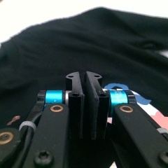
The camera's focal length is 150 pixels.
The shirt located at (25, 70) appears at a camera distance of 7.5 inches.
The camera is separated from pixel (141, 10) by 12.1 inches.
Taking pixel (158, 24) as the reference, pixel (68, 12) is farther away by 2.0 inches.
